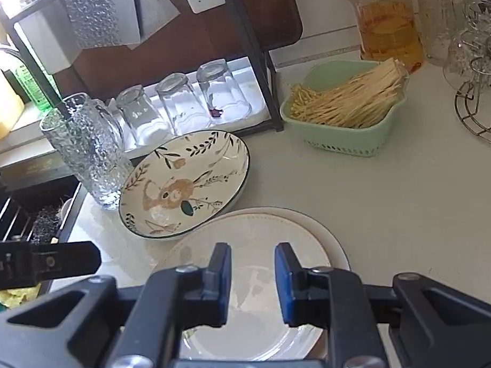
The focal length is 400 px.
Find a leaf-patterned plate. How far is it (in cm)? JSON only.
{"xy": [196, 172], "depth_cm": 52.0}
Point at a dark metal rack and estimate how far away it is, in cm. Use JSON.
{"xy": [262, 64], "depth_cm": 49.7}
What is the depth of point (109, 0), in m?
0.43
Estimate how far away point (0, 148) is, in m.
0.81
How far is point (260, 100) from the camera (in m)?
0.56
